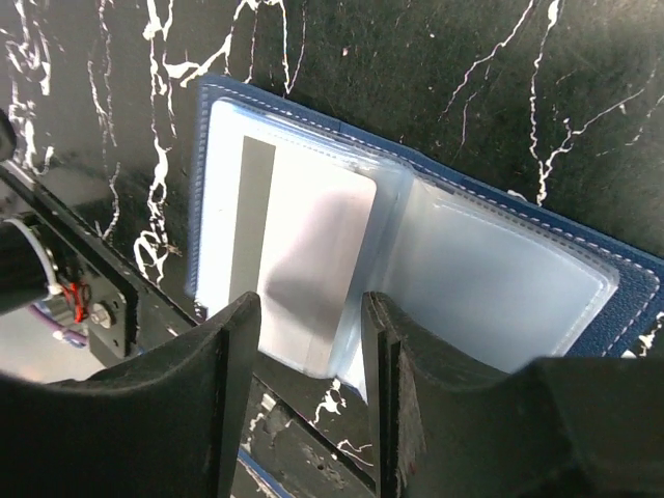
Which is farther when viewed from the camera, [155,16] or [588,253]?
[155,16]

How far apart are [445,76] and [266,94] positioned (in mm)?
67

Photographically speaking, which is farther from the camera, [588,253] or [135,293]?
[135,293]

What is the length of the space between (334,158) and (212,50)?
0.244 feet

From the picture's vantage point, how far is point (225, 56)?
155 mm

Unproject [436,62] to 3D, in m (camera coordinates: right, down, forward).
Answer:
(0.029, -0.053, 0.114)

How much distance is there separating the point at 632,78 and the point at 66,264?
0.330 m

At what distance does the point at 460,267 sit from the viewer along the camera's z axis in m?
0.122

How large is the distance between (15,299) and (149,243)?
0.123 metres

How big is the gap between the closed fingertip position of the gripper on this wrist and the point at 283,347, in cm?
3.3

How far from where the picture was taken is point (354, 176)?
4.94 inches

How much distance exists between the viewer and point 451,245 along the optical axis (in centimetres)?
12.2

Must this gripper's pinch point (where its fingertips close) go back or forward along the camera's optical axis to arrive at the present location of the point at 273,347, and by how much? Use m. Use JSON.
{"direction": "forward", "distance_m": 0.024}

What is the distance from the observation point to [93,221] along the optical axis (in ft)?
0.854

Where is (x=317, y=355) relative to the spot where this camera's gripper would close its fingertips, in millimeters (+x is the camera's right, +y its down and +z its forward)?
(2, 24, 14)

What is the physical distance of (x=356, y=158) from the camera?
0.128m

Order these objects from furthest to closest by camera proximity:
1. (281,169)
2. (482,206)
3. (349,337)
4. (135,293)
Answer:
1. (135,293)
2. (349,337)
3. (281,169)
4. (482,206)

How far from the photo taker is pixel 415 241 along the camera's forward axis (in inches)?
5.07

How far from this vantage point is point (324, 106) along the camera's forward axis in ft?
0.455

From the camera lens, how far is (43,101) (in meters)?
0.244

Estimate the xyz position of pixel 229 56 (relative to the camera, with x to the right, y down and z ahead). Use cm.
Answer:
(-3.9, -7.4, 15.4)

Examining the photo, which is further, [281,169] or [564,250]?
[281,169]

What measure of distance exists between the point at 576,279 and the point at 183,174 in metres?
0.167

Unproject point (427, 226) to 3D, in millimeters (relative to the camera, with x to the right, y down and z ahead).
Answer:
(29, -8, 125)

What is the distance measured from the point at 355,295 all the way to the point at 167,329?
0.166m

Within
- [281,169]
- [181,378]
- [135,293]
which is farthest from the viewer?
[135,293]

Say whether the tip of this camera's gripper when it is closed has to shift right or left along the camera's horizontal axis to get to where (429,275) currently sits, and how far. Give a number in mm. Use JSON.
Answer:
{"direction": "right", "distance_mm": 38}
